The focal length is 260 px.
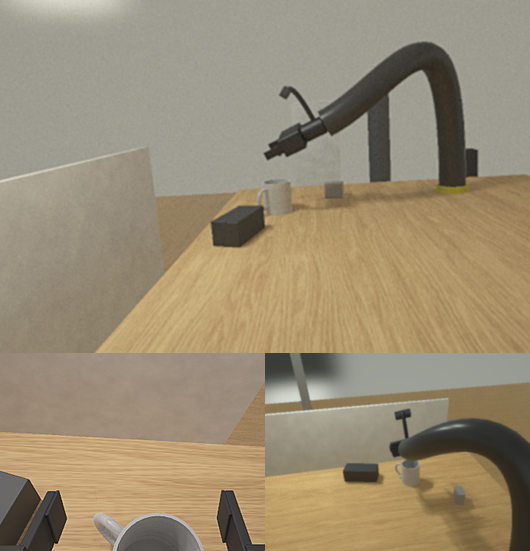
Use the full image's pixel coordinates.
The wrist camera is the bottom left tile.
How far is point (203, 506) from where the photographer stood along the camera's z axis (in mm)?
335

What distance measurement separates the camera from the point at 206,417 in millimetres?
861

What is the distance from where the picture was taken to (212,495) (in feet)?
1.13

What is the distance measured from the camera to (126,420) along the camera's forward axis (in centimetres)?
89.0

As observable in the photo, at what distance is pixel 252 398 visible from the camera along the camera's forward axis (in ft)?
2.53

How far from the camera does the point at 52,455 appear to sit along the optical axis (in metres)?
0.36

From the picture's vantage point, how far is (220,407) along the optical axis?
0.81m

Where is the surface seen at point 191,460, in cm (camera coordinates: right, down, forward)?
(8.7, 1.3, 37.1)

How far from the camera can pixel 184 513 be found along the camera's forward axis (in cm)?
32.9

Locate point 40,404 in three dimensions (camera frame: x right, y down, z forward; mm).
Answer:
(-288, -150, 838)

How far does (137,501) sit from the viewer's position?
0.34 meters
